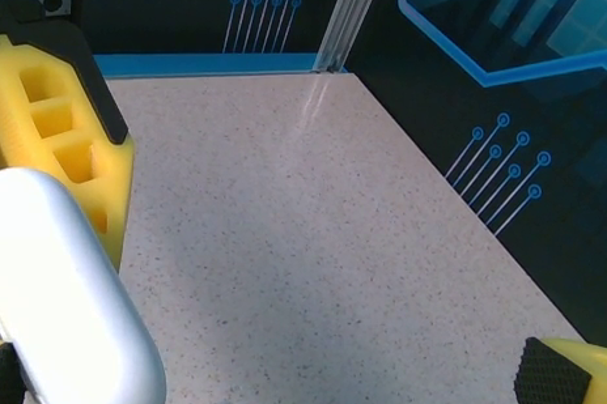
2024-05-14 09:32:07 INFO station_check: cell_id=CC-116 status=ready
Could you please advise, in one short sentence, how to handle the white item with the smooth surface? Grip it gently but securely, as its smooth surface could slip.
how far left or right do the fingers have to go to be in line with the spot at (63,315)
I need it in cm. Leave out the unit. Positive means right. -3.7
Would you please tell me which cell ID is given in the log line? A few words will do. Cell ID CC-116
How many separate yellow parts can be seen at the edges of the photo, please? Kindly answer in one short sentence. Two yellow parts can be seen.
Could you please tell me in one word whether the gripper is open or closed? Open
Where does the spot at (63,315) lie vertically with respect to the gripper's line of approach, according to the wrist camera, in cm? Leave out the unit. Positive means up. +0.9
